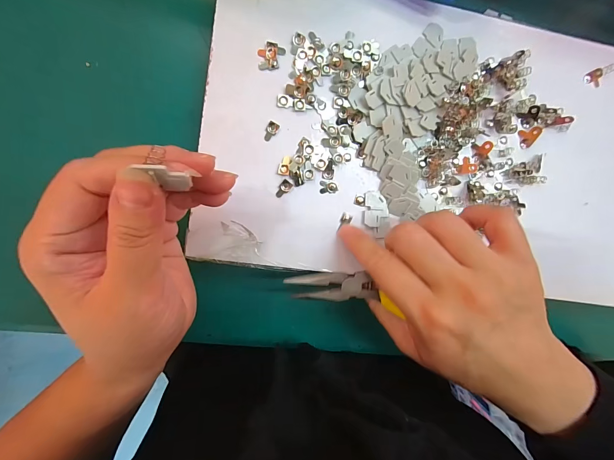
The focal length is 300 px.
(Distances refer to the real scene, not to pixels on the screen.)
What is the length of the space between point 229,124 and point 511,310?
0.203 meters

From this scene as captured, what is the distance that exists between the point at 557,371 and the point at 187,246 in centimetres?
23.4

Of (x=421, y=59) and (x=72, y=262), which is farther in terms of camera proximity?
(x=421, y=59)

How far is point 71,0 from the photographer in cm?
30.1

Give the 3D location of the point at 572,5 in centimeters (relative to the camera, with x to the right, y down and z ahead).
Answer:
(23.4, -20.0, 25.2)

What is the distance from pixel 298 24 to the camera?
19.9 cm

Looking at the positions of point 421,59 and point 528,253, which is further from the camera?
point 421,59

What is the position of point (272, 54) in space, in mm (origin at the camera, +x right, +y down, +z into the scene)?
(-23, -120, 197)

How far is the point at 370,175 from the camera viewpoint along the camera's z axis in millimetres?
217

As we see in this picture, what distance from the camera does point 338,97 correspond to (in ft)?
0.678

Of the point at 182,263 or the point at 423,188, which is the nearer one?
the point at 182,263

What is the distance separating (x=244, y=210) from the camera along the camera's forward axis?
21.1cm

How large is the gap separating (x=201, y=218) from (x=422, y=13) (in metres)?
0.215

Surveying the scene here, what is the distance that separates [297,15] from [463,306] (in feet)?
0.690

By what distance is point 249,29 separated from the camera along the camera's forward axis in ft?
0.638

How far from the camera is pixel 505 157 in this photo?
226 millimetres

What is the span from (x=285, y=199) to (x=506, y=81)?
18.7cm

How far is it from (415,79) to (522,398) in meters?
0.208

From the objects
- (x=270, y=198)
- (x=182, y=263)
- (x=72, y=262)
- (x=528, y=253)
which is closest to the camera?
(x=72, y=262)

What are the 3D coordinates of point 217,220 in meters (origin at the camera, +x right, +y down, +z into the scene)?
(-0.063, -0.007, 0.210)

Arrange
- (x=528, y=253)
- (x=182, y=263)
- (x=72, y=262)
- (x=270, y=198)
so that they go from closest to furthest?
(x=72, y=262) → (x=528, y=253) → (x=182, y=263) → (x=270, y=198)

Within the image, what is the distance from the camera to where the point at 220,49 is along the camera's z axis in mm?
194

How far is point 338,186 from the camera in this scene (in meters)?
0.217
